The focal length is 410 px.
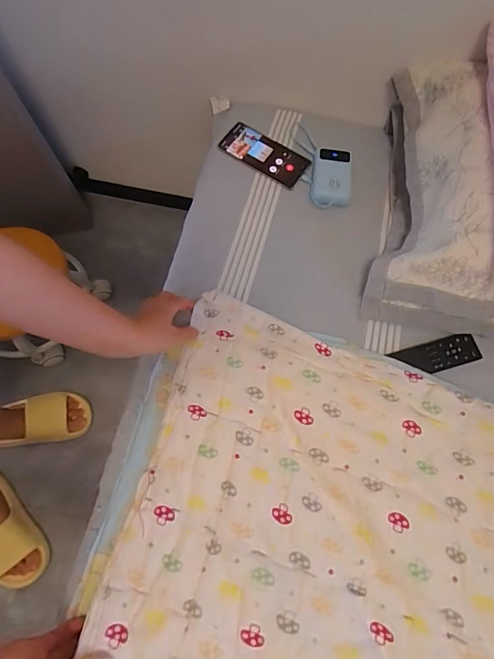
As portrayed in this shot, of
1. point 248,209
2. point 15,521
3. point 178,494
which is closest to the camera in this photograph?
point 178,494

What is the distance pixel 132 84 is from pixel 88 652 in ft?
2.718

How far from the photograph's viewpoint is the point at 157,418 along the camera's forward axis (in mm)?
591

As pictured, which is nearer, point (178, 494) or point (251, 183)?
point (178, 494)

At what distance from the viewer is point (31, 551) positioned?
0.930 metres

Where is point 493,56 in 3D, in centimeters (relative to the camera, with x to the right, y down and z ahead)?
(33.1, -36.7, 46.6)

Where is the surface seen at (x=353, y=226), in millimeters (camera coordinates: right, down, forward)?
(179, -180, 658)

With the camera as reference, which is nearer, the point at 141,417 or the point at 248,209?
the point at 141,417

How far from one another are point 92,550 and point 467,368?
53.7 cm

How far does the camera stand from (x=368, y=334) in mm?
636

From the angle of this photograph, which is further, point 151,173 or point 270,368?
point 151,173

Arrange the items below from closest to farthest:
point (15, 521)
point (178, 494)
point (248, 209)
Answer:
point (178, 494), point (248, 209), point (15, 521)

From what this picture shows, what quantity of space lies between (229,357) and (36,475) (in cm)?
64.0

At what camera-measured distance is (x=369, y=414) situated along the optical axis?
1.888 feet

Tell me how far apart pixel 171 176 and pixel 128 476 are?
0.727 metres

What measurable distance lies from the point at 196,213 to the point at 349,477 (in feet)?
1.507

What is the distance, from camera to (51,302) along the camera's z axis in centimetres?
42.5

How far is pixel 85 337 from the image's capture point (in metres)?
0.468

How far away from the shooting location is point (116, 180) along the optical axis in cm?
107.9

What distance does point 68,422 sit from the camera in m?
0.984

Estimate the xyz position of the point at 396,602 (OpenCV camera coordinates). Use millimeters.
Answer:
(170, 288, 537)

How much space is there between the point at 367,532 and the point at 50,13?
928 mm

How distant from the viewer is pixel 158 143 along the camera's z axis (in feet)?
2.956
